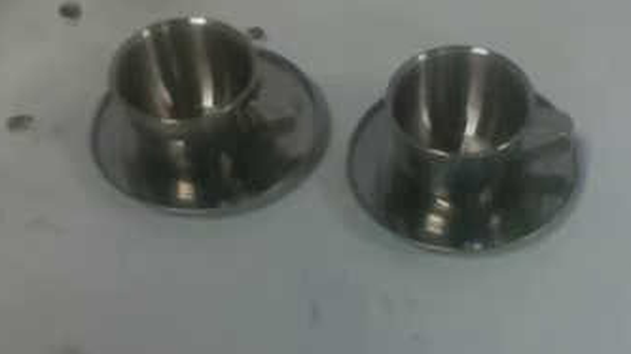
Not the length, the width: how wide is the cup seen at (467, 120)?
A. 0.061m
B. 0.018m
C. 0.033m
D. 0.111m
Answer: A
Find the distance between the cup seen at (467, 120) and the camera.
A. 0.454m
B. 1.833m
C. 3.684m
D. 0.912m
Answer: A
